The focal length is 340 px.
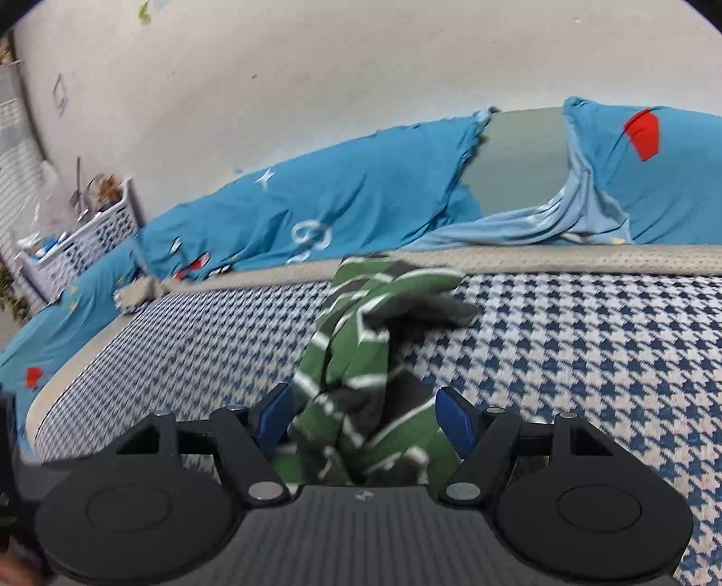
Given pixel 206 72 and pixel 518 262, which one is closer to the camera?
pixel 518 262

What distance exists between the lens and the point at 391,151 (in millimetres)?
389

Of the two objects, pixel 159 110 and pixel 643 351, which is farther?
pixel 159 110

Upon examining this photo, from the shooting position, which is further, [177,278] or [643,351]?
[177,278]

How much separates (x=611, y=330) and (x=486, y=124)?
10.22 inches

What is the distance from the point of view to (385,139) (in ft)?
1.295

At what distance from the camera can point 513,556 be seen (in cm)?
3.8

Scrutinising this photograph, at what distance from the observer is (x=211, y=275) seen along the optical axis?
62.7cm

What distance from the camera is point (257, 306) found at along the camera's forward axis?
1.620 ft

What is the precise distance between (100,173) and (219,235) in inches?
29.14

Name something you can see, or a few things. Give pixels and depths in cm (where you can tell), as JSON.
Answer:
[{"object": "white wall", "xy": [315, 67], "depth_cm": 41.7}, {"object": "white slatted basket", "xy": [90, 238], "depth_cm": 69.3}, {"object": "grey panel", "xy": [518, 153], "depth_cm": 31.6}, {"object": "garment", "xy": [361, 355]}]

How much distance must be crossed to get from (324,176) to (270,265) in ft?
0.579

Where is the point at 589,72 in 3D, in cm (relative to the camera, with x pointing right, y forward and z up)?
(27.9, 26.2, 29.9)

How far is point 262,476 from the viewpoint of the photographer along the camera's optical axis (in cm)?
6.0

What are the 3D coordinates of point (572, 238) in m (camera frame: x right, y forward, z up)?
(0.229, 0.311, 0.083)

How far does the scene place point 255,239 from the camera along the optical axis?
1.778 ft

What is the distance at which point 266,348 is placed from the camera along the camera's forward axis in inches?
15.71

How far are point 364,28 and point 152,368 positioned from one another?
0.616 metres
